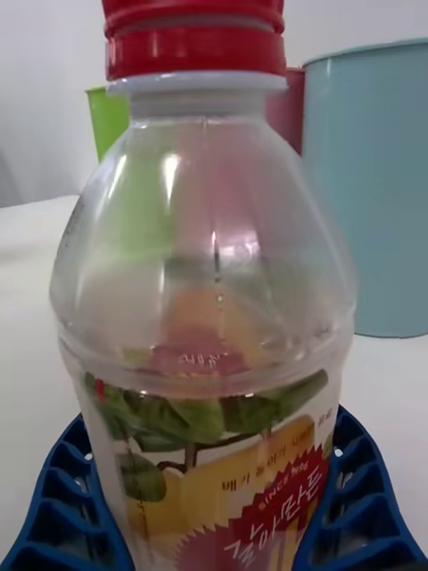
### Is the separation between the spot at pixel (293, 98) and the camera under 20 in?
Yes.

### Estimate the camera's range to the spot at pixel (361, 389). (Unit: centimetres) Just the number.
25.4

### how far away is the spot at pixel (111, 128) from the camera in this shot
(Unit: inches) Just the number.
17.3

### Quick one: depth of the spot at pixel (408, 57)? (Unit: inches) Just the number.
8.7

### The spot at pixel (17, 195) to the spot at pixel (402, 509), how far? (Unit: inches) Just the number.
57.2

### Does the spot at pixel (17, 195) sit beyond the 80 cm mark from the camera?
Yes.

